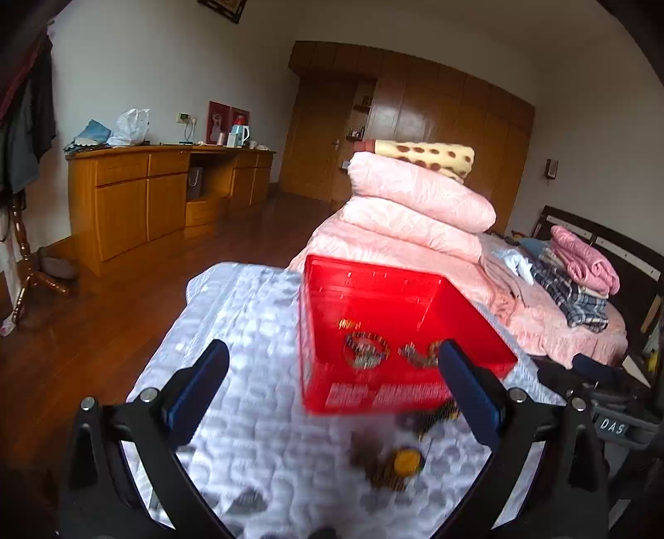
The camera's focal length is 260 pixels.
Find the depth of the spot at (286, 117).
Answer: ~349.8 cm
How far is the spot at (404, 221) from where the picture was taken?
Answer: ~98.2 cm
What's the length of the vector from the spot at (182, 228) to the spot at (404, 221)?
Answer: ~153.3 cm
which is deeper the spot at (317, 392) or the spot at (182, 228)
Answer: the spot at (182, 228)
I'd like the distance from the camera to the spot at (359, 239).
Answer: ~92.2 cm
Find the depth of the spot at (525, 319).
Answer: ~78.6 cm
